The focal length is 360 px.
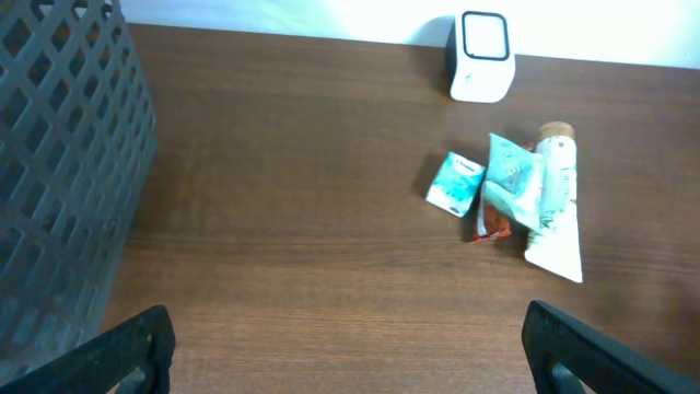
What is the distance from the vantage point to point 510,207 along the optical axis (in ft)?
1.312

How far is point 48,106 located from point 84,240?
0.369 feet

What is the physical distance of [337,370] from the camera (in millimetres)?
347

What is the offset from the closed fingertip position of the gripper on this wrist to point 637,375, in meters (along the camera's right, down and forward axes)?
(0.049, -0.004, -0.036)

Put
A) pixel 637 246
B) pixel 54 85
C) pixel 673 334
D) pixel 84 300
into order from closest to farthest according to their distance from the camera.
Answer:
1. pixel 54 85
2. pixel 84 300
3. pixel 673 334
4. pixel 637 246

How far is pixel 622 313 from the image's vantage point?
40.4 cm

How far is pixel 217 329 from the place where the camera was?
35.7 cm

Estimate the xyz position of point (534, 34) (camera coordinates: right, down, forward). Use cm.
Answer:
(32.6, -28.9, 62.3)

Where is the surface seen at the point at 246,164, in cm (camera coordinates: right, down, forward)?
(-13.7, -4.4, 46.9)

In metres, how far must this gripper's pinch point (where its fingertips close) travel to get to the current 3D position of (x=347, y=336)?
0.291

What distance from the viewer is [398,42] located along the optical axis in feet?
2.093

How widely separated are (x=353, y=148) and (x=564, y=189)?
273 mm

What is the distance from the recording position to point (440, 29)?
61.7 cm

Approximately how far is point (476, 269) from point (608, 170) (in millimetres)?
286

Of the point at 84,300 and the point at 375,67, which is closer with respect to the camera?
the point at 84,300

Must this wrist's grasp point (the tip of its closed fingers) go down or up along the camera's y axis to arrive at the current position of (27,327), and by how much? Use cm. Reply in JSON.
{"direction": "down", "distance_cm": 5.3}

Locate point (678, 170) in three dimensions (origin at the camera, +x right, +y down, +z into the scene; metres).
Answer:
(0.500, -0.042, 0.534)

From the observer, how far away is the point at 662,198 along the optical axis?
501mm

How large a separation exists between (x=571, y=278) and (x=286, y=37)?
0.564 meters

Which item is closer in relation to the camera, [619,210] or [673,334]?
[673,334]

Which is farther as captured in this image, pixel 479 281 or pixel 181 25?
pixel 181 25

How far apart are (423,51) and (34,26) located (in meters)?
0.547

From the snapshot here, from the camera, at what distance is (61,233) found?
26.2 cm

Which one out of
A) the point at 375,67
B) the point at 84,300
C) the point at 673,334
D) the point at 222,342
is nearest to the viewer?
the point at 84,300

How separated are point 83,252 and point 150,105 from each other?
0.645 ft

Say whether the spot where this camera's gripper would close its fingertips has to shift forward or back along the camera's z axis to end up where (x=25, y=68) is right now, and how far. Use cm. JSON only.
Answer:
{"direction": "forward", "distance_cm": 12.3}

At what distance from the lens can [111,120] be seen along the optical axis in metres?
0.323
